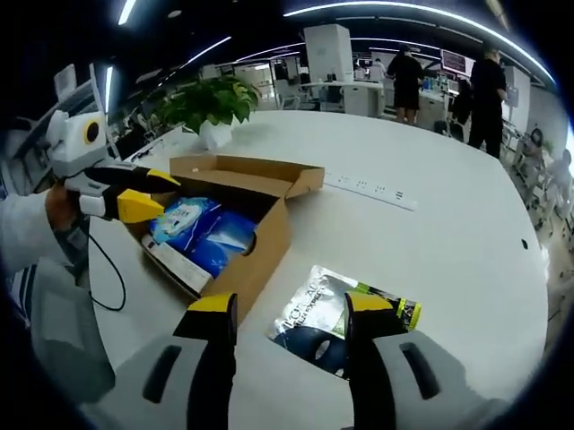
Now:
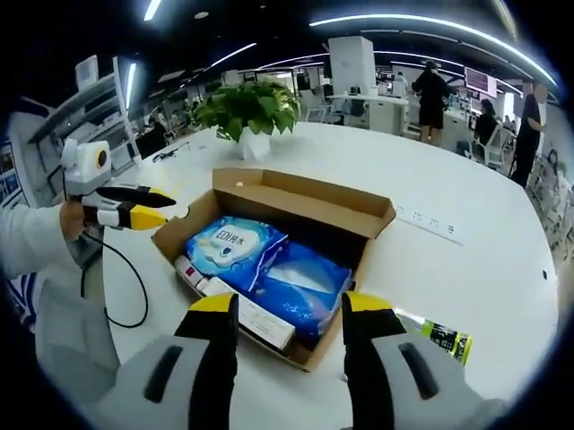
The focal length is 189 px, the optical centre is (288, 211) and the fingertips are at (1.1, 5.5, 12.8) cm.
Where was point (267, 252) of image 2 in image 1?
[203, 219]
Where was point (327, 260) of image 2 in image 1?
[251, 222]
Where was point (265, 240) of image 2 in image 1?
[203, 210]
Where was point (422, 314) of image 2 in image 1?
[355, 277]
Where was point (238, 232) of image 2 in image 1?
[187, 208]
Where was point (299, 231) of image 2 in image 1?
[232, 201]
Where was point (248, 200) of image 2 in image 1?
[194, 179]
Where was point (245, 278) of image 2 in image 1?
[184, 240]
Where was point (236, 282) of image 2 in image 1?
[178, 244]
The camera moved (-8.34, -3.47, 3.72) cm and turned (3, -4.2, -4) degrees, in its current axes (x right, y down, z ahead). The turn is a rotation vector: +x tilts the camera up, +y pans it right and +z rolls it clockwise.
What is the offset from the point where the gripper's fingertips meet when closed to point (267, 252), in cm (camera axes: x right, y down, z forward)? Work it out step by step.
Same point in image 1: (203, 219)
Lens distortion: too large to triangulate
Estimated depth ≈ 23.3 cm
Right of the camera = (x - centre x) · depth / focal length = (267 - 288) · 23.3 / 189 = -2.6 cm
Down from the camera = (y - centre y) · depth / focal length = (252 - 211) · 23.3 / 189 = 5.1 cm
From the fingertips = (right, down, depth) - fingertips = (-2.6, 5.1, 23.3) - (1.1, 5.5, 12.8) = (-3.7, -0.4, 10.5) cm
If I closed now, would that point be between the fingertips? no
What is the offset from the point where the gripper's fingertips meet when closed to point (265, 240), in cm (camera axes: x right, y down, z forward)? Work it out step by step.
Same point in image 1: (203, 210)
Lens distortion: too large to triangulate
Estimated depth ≈ 25.4 cm
Right of the camera = (x - centre x) · depth / focal length = (265 - 288) · 25.4 / 189 = -3.1 cm
Down from the camera = (y - centre y) · depth / focal length = (240 - 211) · 25.4 / 189 = 3.9 cm
From the fingertips = (right, down, depth) - fingertips = (-3.1, 3.9, 25.4) - (1.1, 5.5, 12.8) = (-4.2, -1.6, 12.6) cm
If I closed now, would that point be between the fingertips? no
